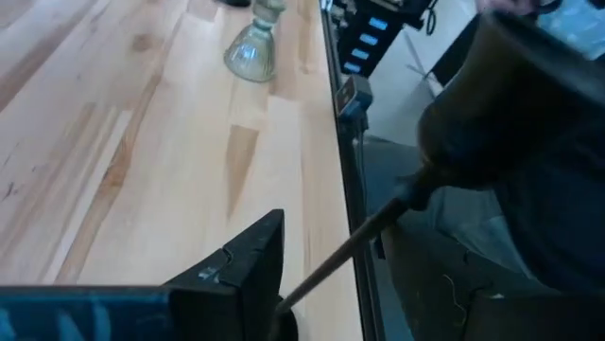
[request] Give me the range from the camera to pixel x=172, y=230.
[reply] 0.241 metres
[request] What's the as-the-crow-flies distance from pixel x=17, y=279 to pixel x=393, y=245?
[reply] 0.230 metres
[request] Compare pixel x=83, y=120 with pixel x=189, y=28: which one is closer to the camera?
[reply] Pixel x=83, y=120
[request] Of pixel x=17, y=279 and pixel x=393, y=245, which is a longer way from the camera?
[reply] Pixel x=17, y=279
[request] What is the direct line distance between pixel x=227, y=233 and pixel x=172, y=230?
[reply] 0.043 metres
